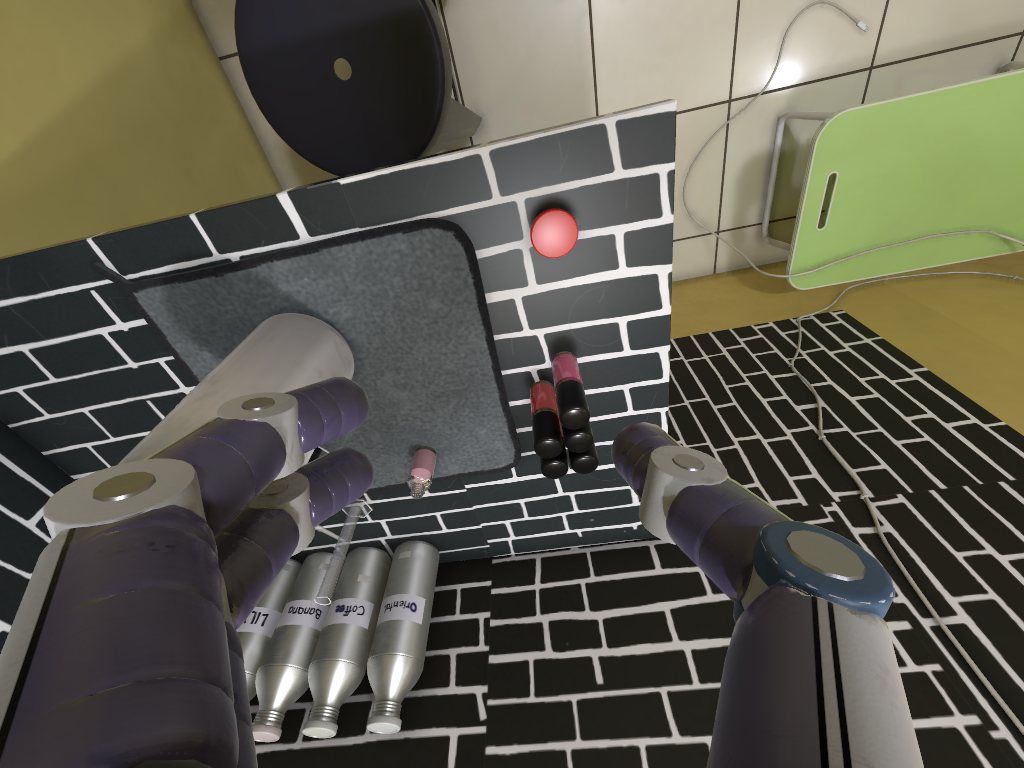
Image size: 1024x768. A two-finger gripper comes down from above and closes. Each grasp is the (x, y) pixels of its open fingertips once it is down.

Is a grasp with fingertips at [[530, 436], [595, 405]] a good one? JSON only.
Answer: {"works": true}

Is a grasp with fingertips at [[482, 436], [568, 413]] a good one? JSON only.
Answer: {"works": false, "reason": "finger_hits_object"}

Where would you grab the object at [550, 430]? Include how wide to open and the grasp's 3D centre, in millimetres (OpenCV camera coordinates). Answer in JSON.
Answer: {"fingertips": [[521, 430], [600, 415]], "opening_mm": 74, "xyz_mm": [45, 36, 386]}

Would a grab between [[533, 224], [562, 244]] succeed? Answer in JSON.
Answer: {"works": false, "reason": "too_narrow"}

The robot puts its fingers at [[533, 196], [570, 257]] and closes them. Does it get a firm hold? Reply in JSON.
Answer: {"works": true}

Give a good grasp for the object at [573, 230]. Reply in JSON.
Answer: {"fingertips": [[517, 240], [587, 214]]}

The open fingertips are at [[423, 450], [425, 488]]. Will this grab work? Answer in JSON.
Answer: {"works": true}

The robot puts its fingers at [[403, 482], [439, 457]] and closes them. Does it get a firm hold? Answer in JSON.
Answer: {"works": true}

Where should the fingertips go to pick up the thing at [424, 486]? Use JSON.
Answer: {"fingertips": [[403, 457], [437, 483]]}

